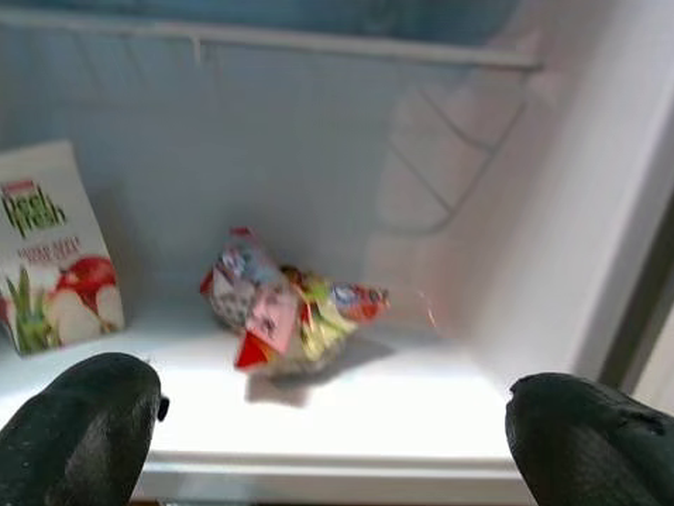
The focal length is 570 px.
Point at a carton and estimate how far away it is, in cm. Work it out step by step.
Pixel: (45, 248)
Edge pixels: (7, 150), (72, 344)
Apparent span = √((72 - 7)² + (344 - 150)²) = 205 px
Actual span ≈ 11.8 cm
Distance from the camera = focal length · actual span / apparent span = 570 · 11.8 / 205 = 32.8 cm
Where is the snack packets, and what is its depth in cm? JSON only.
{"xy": [291, 316], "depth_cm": 32.5}
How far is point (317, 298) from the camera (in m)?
0.346
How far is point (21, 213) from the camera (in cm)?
33.1
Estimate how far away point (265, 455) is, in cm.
29.2
